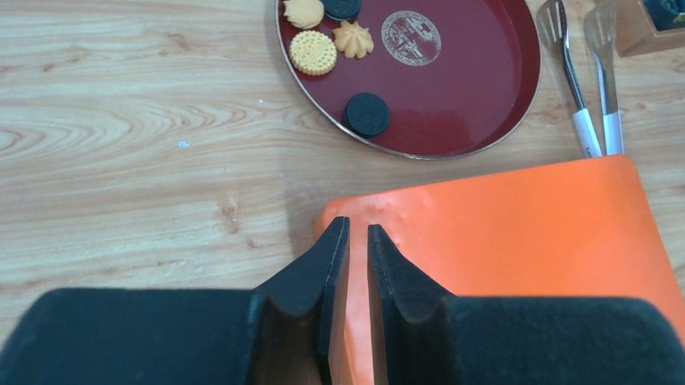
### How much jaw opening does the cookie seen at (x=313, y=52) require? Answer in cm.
4.8

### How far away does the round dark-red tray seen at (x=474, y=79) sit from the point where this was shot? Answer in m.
0.442

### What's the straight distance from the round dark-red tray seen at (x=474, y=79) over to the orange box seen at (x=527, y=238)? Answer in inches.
7.9

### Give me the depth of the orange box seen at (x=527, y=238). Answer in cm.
33.0

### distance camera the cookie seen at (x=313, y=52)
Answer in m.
0.391

